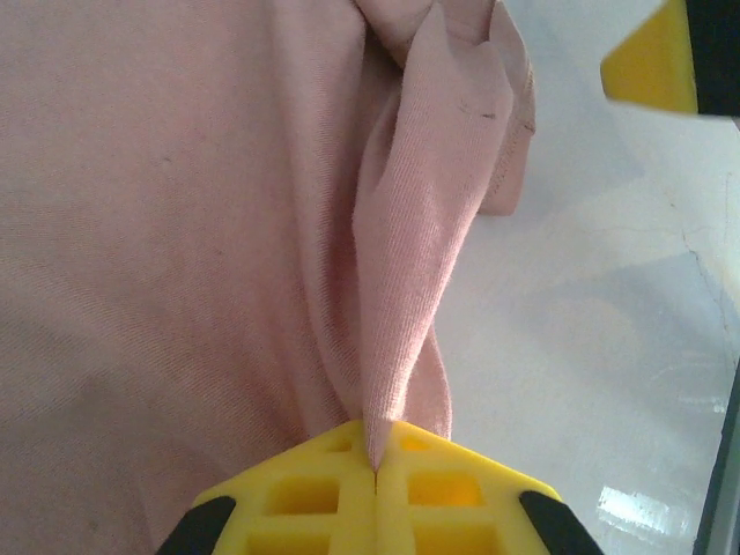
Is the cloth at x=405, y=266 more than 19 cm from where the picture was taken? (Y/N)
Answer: N.
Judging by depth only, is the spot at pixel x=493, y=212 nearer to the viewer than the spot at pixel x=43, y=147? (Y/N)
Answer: N.
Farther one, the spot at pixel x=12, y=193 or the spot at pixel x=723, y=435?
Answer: spot at pixel x=723, y=435
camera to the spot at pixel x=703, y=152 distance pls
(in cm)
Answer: 36.6
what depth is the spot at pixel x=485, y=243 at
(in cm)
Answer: 21.0
